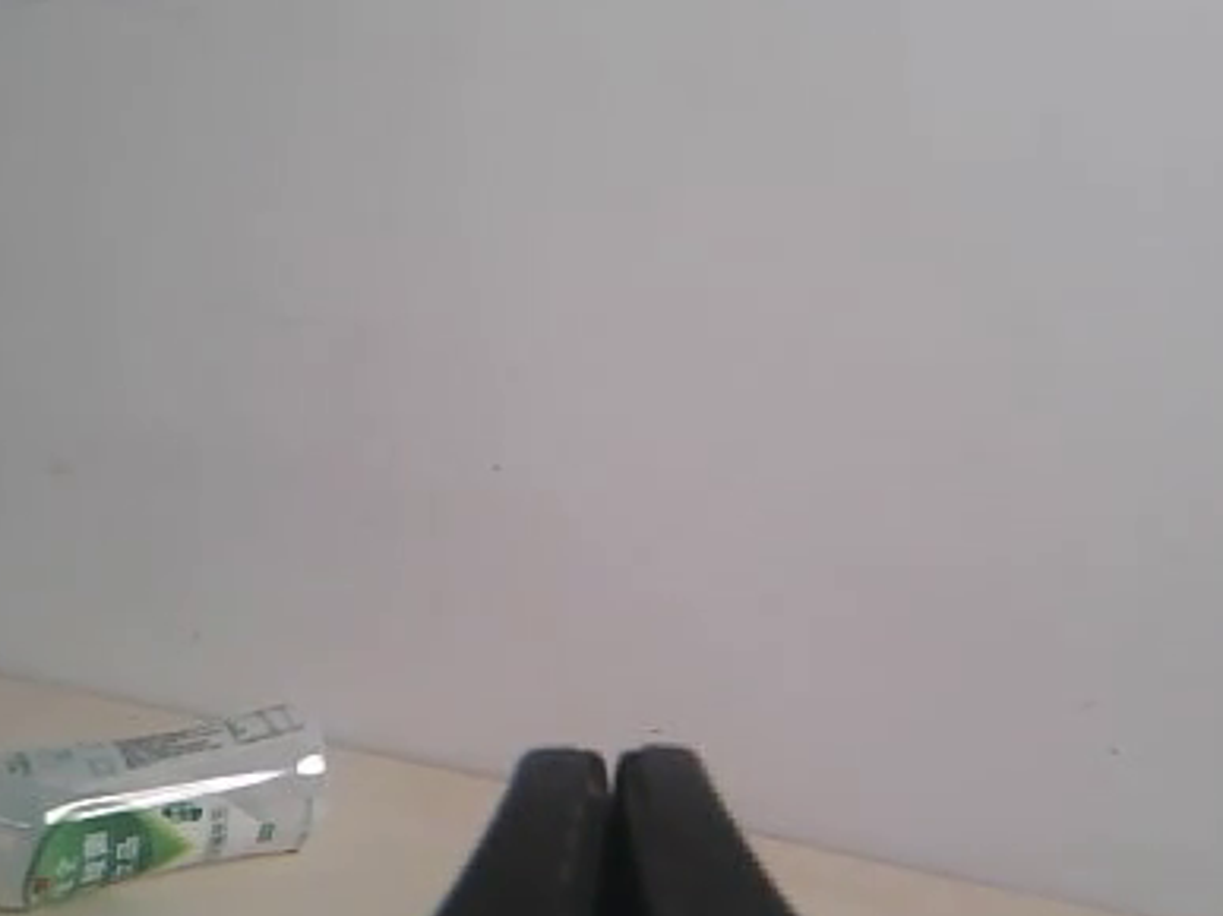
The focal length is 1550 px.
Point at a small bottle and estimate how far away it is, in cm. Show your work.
Pixel: (55, 822)
Endpoints: (92, 745), (122, 880)
Span in pixels = √((122 − 92)² + (880 − 745)²) = 138 px
Real span ≈ 5.7 cm
Distance from the camera = focal length × real span / span in pixels = 1550 × 5.7 / 138 = 64.0 cm
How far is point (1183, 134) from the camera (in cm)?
62.9
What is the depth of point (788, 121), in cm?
66.5
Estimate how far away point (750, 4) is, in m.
0.656
